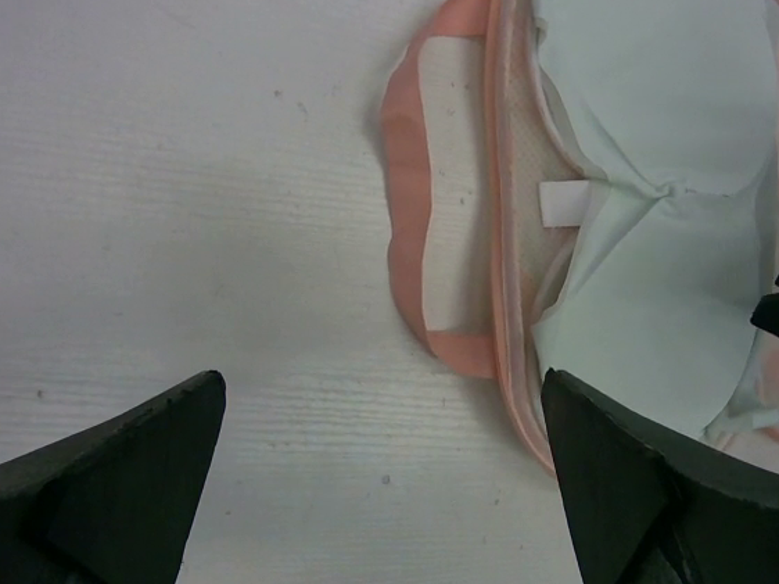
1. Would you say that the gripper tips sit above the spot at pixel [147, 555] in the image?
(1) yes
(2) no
1
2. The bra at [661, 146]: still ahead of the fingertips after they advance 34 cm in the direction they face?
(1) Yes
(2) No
2
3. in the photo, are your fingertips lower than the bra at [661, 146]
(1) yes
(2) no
1
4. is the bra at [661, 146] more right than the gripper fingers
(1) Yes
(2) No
1
